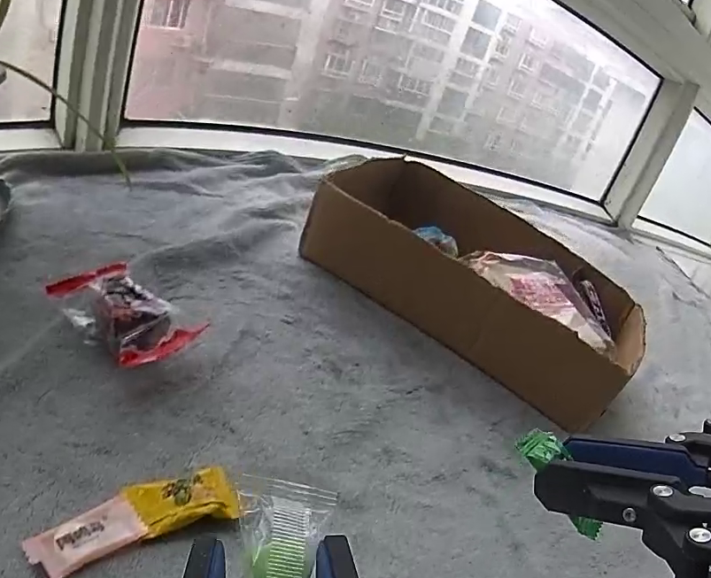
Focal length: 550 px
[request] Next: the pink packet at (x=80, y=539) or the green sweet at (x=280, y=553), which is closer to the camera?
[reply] green sweet
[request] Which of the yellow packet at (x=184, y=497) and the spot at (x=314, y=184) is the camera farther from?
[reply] spot at (x=314, y=184)
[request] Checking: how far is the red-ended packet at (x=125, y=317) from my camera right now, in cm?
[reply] 24.9
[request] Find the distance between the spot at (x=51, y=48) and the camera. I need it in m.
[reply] 0.406
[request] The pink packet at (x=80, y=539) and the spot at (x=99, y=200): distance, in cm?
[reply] 29.5
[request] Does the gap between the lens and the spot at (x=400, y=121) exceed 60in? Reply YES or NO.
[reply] NO
